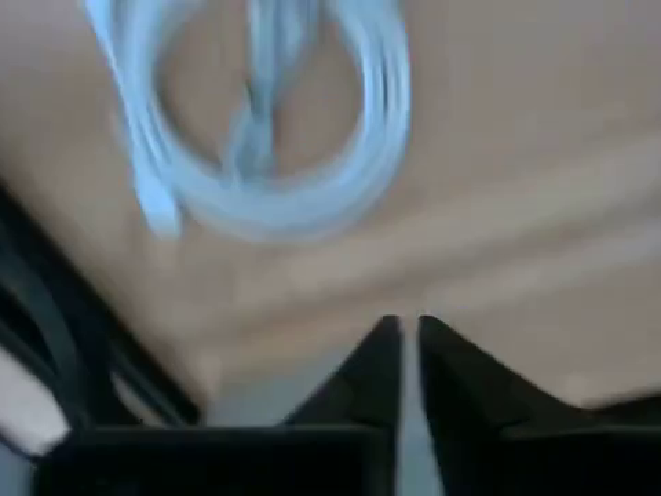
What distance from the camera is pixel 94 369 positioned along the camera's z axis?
296 millimetres

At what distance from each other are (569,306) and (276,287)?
0.200 meters

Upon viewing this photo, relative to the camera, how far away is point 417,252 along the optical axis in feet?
0.915

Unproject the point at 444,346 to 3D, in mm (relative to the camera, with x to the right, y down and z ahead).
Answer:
(22, 19, 85)

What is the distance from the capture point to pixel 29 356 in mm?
345

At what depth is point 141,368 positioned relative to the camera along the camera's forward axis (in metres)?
0.339

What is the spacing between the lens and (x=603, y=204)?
248 millimetres

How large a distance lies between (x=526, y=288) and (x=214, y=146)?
0.213 meters

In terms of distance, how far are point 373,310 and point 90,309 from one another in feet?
0.616

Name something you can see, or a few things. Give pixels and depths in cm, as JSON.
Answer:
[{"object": "white coil", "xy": [263, 138], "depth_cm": 23.6}]

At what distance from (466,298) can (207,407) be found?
0.773ft

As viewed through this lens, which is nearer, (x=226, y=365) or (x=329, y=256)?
(x=329, y=256)

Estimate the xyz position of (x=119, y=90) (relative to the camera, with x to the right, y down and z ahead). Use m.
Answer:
(-0.107, -0.080, 0.234)

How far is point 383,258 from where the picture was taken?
0.283 m

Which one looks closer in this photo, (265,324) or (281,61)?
(281,61)

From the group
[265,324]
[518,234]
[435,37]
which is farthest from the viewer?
[265,324]

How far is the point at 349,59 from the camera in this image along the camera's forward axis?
21.6cm

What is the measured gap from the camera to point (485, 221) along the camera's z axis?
262 millimetres
